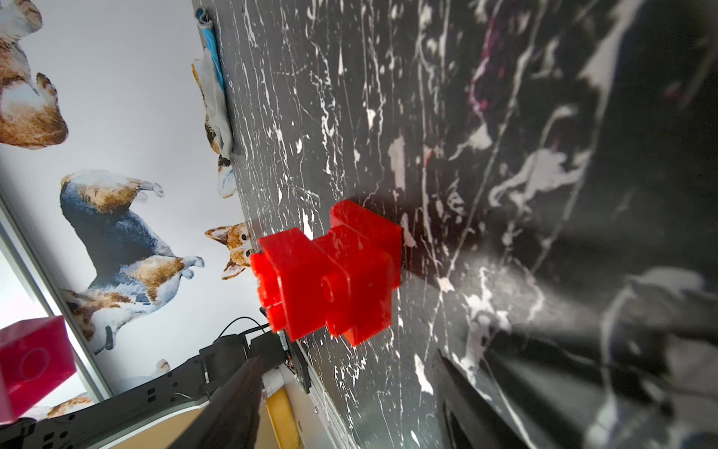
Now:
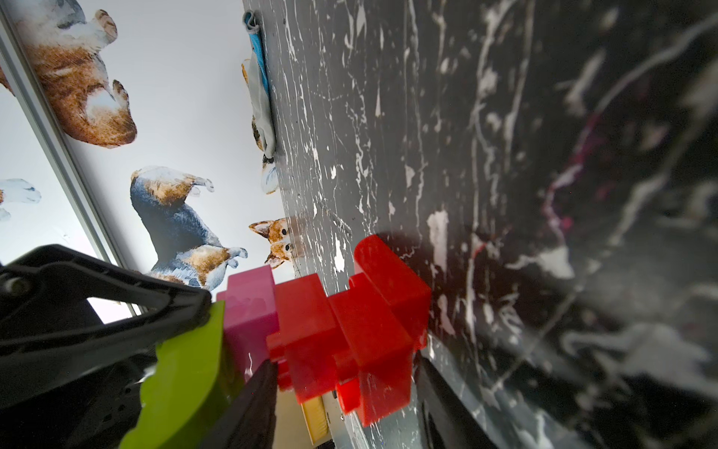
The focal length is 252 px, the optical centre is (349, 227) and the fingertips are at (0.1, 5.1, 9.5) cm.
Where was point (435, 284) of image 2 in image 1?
[397, 207]
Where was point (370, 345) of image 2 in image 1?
[355, 263]
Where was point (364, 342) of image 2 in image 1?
[349, 261]
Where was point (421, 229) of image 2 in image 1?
[383, 161]
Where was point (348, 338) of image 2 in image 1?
[335, 261]
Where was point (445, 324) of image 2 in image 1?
[408, 240]
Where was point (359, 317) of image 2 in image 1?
[342, 245]
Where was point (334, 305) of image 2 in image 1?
[317, 245]
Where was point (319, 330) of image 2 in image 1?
[308, 260]
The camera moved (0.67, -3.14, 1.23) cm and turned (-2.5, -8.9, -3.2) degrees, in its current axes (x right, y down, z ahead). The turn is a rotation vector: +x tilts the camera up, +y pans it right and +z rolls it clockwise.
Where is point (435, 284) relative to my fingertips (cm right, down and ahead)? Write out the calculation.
Same point in image 1: (397, 207)
Lens distortion: small
With the camera's turn undone = (397, 207) rotated by (2.5, 8.9, 3.2) degrees = (441, 199)
Shift in y = 199 − 284 = -85 px
Pixels from centre = 199 − 227 = -28 px
Depth = (focal length × move down − pixels from centre × move ahead) / shift = (252 × (-3.14) − (-28) × 1.23) / (-85) = (-791.28 − (-34.44)) / (-85) = -756.84 / (-85) = 8.9 cm
Right of the camera = (x − centre x) × depth / focal length = (435 − 349) × 8.9 / 252 = 3.0 cm
Down from the camera = (y − centre y) × depth / focal length = (284 − 227) × 8.9 / 252 = 2.0 cm
From the fingertips = (right, down, depth) − fingertips = (3.0, 2.0, 8.9) − (0.1, 5.1, 9.5) = (2.9, -3.1, -0.6) cm
If I closed now, would that point be between the fingertips? no
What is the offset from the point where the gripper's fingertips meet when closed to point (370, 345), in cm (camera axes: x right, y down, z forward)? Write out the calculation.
Same point in image 1: (355, 263)
Lens distortion: small
With the camera's turn undone = (355, 263) rotated by (2.5, 8.9, 3.2) degrees = (393, 254)
Shift in y = 254 − 345 = -91 px
Pixels from centre = 254 − 227 = 27 px
Depth = (focal length × move down − pixels from centre × move ahead) / shift = (252 × (-3.14) − 27 × 1.23) / (-91) = (-791.28 − 33.21) / (-91) = -824.49 / (-91) = 9.1 cm
Right of the camera ≈ 0.8 cm
Down from the camera ≈ 4.0 cm
From the fingertips = (right, down, depth) − fingertips = (0.8, 4.0, 9.1) − (0.1, 5.1, 9.5) = (0.7, -1.1, -0.4) cm
If I closed now, would that point be between the fingertips? maybe
